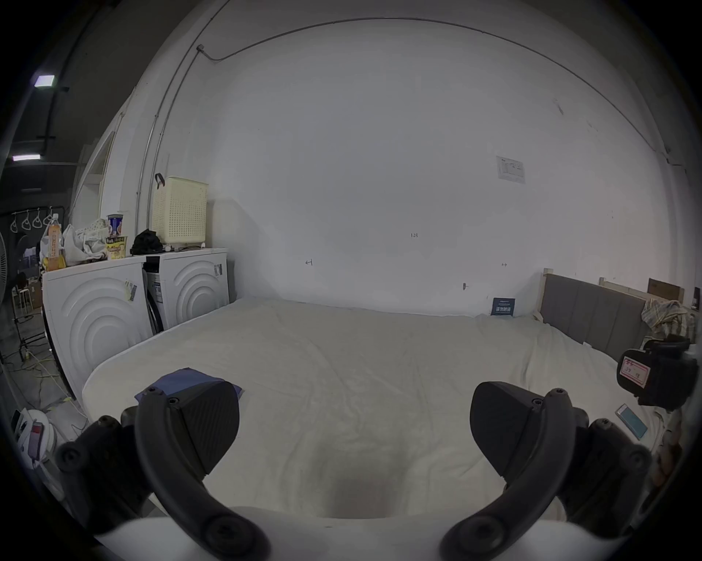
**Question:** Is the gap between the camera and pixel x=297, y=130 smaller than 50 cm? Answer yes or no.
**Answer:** no

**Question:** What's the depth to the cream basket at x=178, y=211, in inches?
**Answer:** 40.3 in, roughly.

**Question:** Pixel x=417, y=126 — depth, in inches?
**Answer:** I'd estimate 40.8 in.

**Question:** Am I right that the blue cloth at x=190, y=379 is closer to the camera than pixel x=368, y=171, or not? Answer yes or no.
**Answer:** yes

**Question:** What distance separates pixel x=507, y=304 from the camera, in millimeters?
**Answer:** Depth: 1105 mm.

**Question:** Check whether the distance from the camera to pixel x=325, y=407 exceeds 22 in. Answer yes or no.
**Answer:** no

